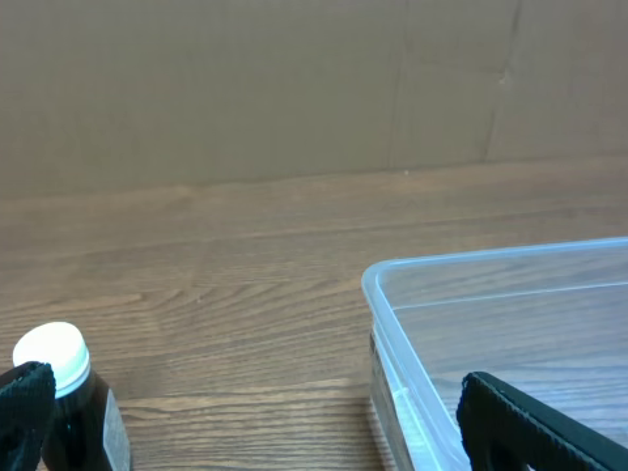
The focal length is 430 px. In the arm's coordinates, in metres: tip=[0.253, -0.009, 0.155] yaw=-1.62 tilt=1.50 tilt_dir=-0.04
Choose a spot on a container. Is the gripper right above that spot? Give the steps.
Container: pixel (546, 315)
Spot straight below the gripper: below the image
Error right in the image ≈ 0.191 m
Error up in the image ≈ 0.155 m
Image right, in the arm's axes = (cos(yaw), sin(yaw)) = (cos(-1.62), sin(-1.62)) = (-0.049, -0.999)
Image up, in the arm's axes = (-sin(yaw), cos(yaw)) = (0.999, -0.049)
Move = error right × image right + error up × image up = 0.191 × (-0.049, -0.999) + 0.155 × (0.999, -0.049) = (0.145, -0.198) m
New position = tip + move = (0.253, -0.009) + (0.145, -0.198) = (0.398, -0.207) m
Length of the move = √(0.145² + (-0.198)²) = 0.245 m
Lined up (within 0.02 m)? 0.245 ≥ 0.02, so no
